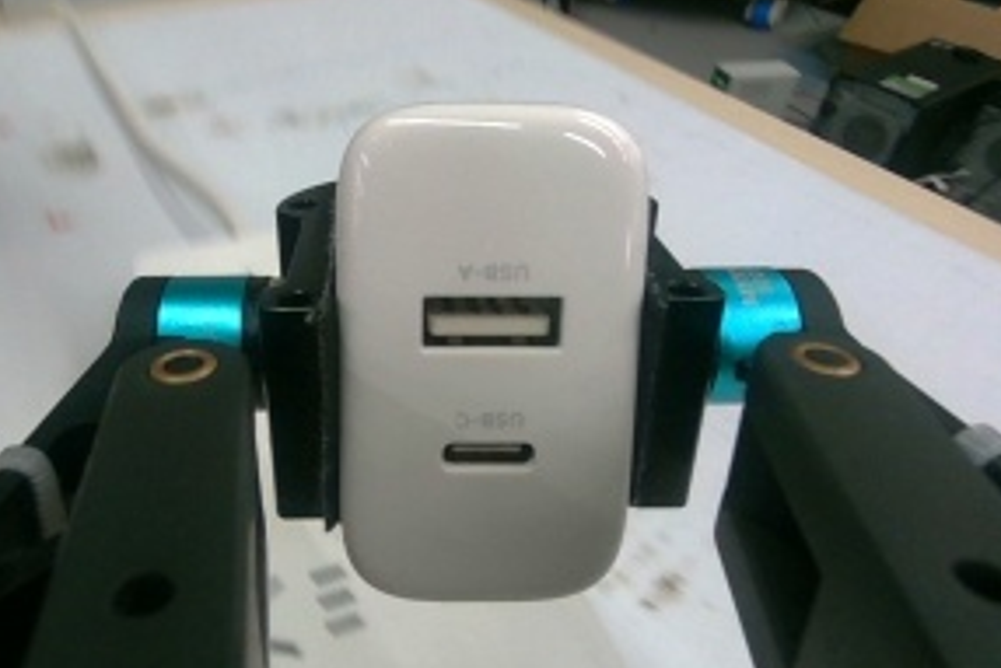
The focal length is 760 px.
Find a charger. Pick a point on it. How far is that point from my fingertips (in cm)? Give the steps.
Where the fingertips would meet: at (458, 330), depth ~ 11.2 cm
Charger: at (495, 211), depth ~ 8.4 cm
Ahead = object depth - fingertip depth = 8.4 - 11.2 = -2.8 cm
Right of the fingertips ~ 0.2 cm
Down from the fingertips ~ -1.5 cm
Straight-line distance = sqrt(ahead**2 + right**2 + down**2) = sqrt((-2.8)**2 + 0.2**2 + (-1.5)**2) = 3.2 cm
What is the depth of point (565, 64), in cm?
50.4
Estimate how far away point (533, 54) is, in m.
0.515
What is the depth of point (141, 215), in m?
0.340
